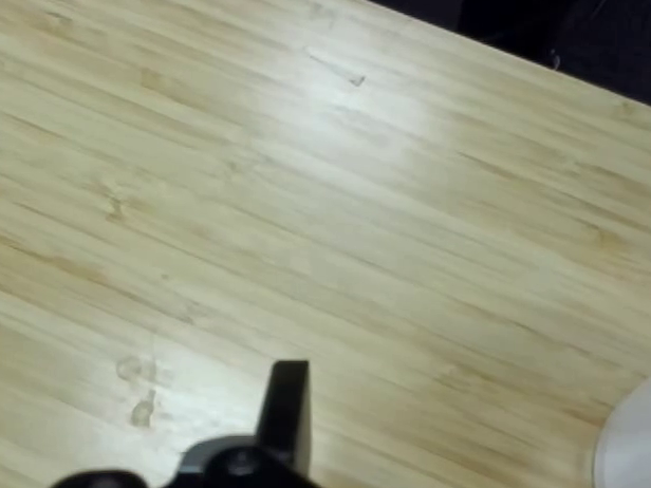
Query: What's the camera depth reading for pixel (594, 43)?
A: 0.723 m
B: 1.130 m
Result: B
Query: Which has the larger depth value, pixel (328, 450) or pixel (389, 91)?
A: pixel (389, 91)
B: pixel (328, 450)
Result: A
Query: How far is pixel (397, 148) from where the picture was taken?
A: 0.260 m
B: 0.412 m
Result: A
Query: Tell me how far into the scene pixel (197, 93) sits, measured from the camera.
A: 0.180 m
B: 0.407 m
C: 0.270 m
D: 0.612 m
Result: C
